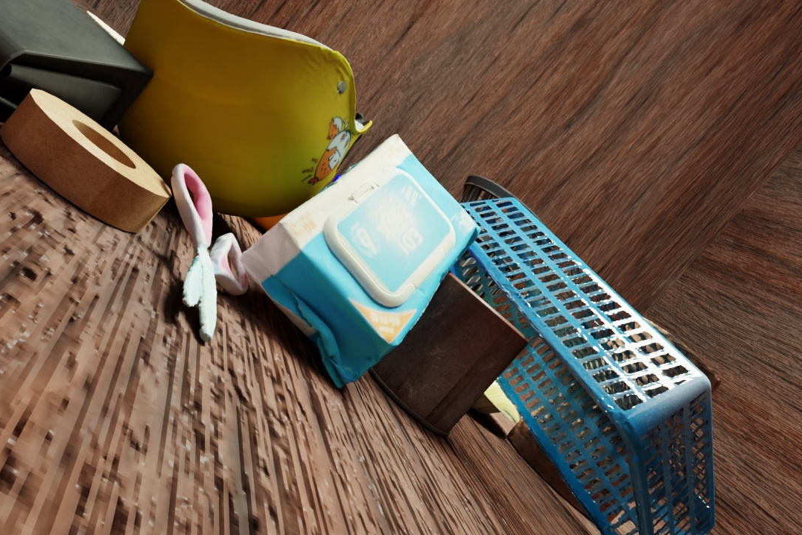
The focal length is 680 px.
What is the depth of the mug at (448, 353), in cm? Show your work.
Edges: (492, 308), (404, 410)
True span ≈ 11.5 cm
Apparent span = √((492 − 404)² + (410 − 308)²) = 135 px
Distance from the camera = focal length × true span / apparent span = 680 × 11.5 / 135 = 57.9 cm
